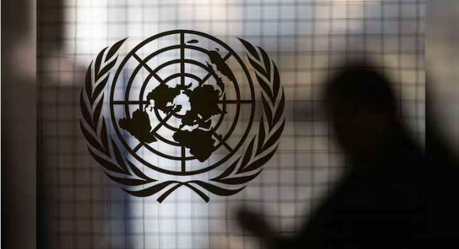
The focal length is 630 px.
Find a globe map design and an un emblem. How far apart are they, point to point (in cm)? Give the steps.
Globe map design: at (186, 112), depth ≈ 107.9 cm
Un emblem: at (182, 113), depth ≈ 107.9 cm
Offset across the image ≈ 0.7 cm
Depth offset = 107.9 − 107.9 = 0.0 cm
Distance = √(offset across the image² + depth offset²) = √(0.7² + 0.0²) = 0.7 cm
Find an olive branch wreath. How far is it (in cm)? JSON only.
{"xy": [136, 174], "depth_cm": 109.0}
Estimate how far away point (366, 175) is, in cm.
108.5
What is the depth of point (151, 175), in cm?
108.8
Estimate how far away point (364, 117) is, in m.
1.082
